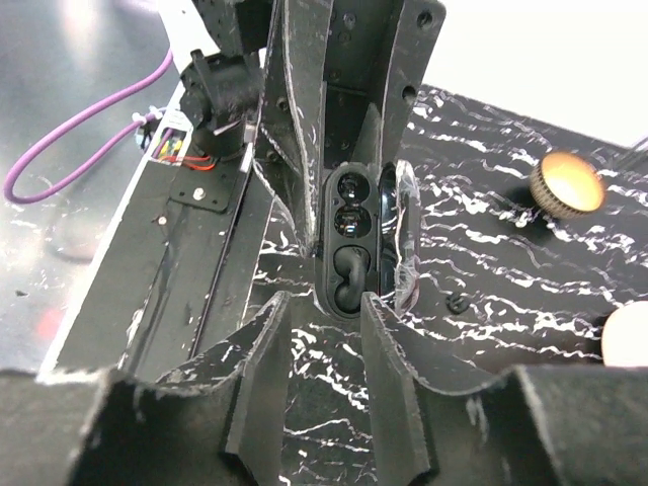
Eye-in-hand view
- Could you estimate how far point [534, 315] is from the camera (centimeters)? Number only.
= 53
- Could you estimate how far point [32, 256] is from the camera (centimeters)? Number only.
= 41
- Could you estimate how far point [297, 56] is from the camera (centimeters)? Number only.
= 17
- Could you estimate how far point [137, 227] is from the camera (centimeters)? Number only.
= 45
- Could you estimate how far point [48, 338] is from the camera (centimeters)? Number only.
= 38
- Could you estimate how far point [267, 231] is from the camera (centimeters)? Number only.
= 49
